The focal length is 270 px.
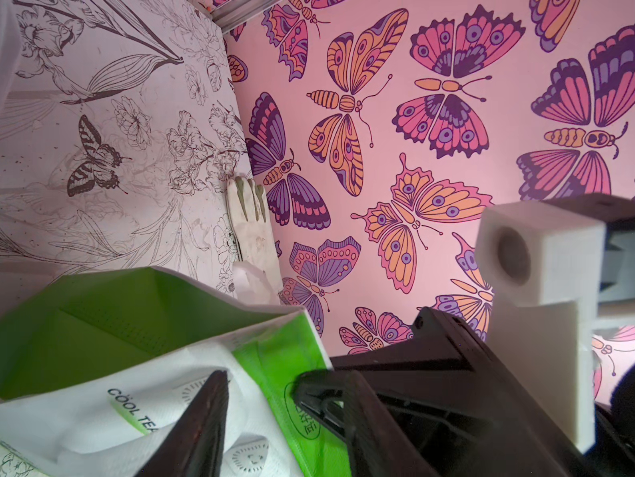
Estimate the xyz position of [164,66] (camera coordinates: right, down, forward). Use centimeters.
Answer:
(-24.1, -25.3, 39.3)

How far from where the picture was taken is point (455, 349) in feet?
0.452

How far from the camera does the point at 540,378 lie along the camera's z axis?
0.383 feet

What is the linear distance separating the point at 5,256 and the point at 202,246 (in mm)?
237

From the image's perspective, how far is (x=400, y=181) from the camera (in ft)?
1.843

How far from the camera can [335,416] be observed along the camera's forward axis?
0.124 meters

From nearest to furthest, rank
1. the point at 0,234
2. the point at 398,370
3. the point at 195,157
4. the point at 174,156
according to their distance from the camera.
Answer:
1. the point at 398,370
2. the point at 0,234
3. the point at 174,156
4. the point at 195,157

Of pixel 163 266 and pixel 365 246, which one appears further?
pixel 365 246

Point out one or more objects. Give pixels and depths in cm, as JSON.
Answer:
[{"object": "pale glove", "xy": [249, 219], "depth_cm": 53.3}]

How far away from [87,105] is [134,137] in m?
0.058

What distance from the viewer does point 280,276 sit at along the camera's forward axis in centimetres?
64.6

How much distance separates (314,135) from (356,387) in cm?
56.6

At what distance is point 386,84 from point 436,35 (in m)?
0.102

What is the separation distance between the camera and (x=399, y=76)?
0.523 meters

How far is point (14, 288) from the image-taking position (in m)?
0.202

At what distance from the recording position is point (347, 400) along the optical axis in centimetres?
9.3

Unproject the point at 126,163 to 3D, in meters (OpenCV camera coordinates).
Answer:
(-0.243, -0.089, 0.313)

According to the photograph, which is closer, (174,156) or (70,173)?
(70,173)
